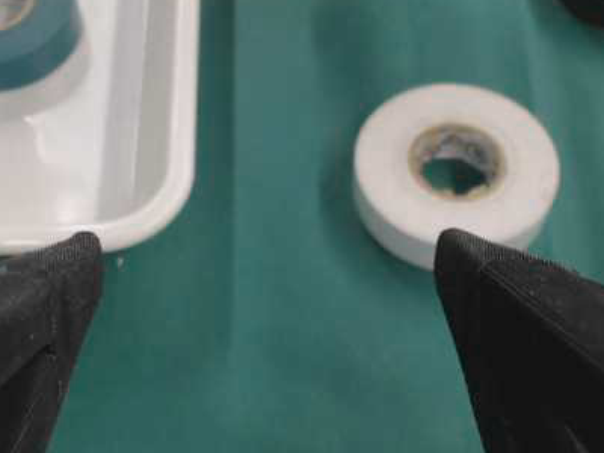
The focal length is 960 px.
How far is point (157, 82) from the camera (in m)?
0.38
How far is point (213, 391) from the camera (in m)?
0.34
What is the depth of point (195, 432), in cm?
32.7
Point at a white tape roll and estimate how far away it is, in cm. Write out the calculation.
Pixel: (432, 124)
Opposite edges: (355, 193), (554, 150)
Size in the image = √((554 - 355)² + (193 - 150)²) = 204 px
True size ≈ 7.7 cm
Depth = focal length · true size / size in the image = 960 · 7.7 / 204 = 36.2 cm
